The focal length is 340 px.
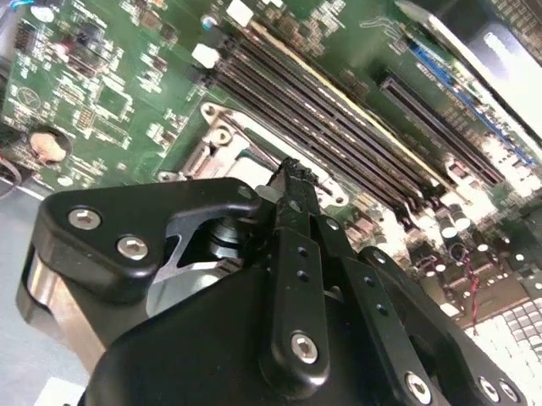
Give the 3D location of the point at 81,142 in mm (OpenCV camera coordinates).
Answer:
(-112, -35, 200)

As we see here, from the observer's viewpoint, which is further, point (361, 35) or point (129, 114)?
point (129, 114)

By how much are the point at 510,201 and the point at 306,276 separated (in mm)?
178

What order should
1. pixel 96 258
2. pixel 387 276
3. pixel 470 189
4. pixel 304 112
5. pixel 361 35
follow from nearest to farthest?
pixel 96 258 → pixel 387 276 → pixel 361 35 → pixel 304 112 → pixel 470 189

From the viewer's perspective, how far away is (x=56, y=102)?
0.607 feet

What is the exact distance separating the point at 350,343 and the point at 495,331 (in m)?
0.181

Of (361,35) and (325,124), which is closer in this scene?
(361,35)

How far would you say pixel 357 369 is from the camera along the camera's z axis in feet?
0.232

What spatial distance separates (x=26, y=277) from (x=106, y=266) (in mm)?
26

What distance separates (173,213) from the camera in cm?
8.6

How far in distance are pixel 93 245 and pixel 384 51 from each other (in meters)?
0.147

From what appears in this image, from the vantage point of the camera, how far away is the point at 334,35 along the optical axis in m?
0.152

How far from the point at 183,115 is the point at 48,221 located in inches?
5.03

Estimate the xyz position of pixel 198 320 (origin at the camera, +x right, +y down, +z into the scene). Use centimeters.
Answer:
(-1.4, 2.3, 6.6)

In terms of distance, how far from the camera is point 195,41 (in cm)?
15.9

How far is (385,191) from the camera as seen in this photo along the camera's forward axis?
202mm

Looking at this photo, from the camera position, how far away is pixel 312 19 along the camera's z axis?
148 mm

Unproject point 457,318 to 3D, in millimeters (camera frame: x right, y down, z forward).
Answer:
(128, 79, 225)

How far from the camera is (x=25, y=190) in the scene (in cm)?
21.7

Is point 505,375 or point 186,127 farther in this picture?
point 186,127

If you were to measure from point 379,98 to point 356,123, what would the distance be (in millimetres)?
17

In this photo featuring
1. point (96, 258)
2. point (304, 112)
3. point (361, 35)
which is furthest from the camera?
point (304, 112)

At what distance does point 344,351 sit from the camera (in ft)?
0.243
